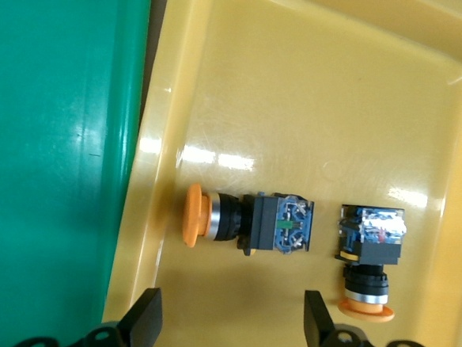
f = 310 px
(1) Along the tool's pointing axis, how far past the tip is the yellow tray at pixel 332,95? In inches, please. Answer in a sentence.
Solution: The yellow tray at pixel 332,95 is 2.9 inches ahead.
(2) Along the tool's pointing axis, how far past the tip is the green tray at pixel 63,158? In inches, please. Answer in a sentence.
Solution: The green tray at pixel 63,158 is 1.1 inches ahead.
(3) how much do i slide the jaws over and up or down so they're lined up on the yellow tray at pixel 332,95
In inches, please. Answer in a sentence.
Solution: Shift 2.7 inches right and 4.8 inches up.
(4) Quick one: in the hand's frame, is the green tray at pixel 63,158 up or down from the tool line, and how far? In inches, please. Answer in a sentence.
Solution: Offset is 3.0 inches up.
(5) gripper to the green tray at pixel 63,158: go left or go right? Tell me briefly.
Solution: Left, I think.
